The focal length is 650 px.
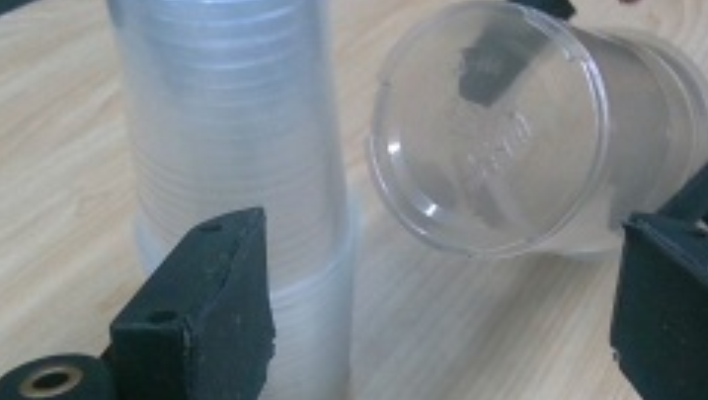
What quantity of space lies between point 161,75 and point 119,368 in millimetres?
90

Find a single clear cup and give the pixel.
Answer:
(528, 125)

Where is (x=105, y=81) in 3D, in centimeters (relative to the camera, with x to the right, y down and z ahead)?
(-15.4, -7.3, 41.2)

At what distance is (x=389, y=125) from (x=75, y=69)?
346 millimetres

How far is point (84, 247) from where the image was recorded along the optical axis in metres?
0.317

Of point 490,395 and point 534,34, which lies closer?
point 534,34

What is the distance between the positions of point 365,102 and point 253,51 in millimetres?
268

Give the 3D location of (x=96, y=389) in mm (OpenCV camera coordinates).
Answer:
(-27, 20, 67)

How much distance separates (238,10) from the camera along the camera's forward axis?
0.444 ft

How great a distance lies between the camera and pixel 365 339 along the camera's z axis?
0.285m

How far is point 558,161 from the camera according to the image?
11.7 centimetres

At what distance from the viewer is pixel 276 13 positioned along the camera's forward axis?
0.461 feet

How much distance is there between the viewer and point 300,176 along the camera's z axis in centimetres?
17.4

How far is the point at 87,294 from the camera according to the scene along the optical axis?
0.976 ft

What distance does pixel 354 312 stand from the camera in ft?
0.969

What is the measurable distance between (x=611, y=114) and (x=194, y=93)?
0.089 metres

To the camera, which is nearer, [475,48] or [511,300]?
[475,48]

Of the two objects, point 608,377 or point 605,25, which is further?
point 605,25
